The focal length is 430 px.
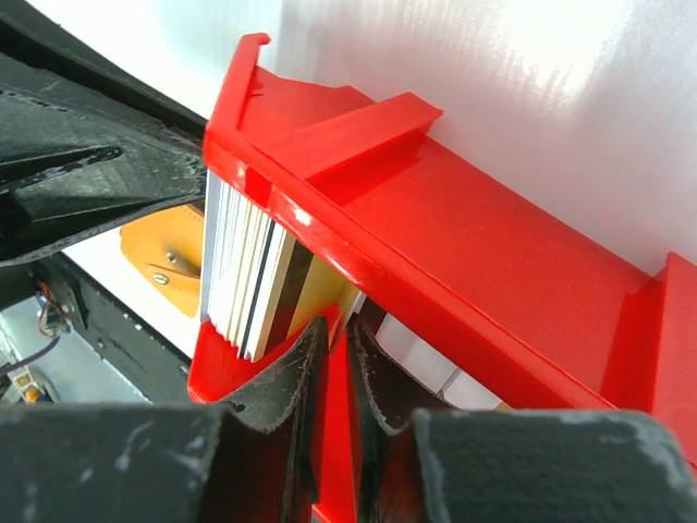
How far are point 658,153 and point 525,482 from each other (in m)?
0.115

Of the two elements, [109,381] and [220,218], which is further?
[109,381]

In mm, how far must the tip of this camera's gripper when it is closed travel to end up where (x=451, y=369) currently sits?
68

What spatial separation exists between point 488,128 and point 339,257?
0.258ft

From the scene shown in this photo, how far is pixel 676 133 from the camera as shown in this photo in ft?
0.351

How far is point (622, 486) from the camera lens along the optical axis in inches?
1.20

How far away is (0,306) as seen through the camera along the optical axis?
0.456m

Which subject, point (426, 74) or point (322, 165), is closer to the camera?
point (322, 165)

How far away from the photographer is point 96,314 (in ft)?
1.455

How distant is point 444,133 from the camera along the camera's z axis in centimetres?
14.2

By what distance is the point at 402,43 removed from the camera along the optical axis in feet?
0.449

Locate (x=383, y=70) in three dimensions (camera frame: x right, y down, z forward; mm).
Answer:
(12, -66, 145)

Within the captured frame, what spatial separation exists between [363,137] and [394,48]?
2.06 inches

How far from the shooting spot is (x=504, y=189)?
5.32 inches

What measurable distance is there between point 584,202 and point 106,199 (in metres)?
0.149

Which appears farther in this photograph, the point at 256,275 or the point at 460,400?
the point at 460,400

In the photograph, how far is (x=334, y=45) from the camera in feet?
0.495

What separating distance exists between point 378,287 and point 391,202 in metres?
0.026

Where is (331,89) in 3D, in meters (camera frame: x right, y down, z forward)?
(-0.006, -0.058, 0.142)

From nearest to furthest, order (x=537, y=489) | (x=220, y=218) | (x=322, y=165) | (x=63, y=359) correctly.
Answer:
(x=537, y=489) < (x=322, y=165) < (x=220, y=218) < (x=63, y=359)

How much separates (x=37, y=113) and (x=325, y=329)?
0.321ft

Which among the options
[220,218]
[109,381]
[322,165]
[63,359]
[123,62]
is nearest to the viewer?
[322,165]

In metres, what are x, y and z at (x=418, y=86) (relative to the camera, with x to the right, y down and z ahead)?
(0.023, -0.059, 0.140)

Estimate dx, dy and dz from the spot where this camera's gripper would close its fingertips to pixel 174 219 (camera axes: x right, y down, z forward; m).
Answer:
(-0.095, -0.046, 0.094)

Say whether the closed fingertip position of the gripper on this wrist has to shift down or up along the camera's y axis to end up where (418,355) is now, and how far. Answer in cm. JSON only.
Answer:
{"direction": "down", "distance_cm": 2.1}

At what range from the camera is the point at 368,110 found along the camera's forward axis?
0.120 metres

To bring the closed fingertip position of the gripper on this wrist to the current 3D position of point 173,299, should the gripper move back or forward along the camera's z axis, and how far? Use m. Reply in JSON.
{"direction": "forward", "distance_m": 0.141}
